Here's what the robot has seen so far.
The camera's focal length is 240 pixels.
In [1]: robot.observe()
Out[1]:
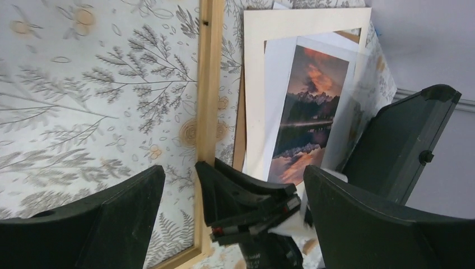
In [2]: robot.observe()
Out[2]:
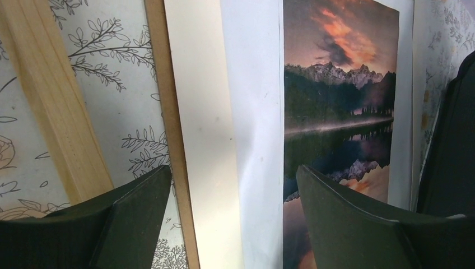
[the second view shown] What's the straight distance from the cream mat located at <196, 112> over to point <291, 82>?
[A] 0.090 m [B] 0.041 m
A
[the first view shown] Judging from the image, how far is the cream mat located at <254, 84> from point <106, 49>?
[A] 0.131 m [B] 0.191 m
B
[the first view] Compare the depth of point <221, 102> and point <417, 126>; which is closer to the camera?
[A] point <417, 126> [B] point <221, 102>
B
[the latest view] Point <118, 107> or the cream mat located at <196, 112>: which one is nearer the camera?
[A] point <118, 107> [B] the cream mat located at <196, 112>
A
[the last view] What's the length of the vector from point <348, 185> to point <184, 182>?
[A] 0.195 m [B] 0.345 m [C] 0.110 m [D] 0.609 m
A
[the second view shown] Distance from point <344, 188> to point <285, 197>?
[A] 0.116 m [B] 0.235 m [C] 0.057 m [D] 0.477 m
A
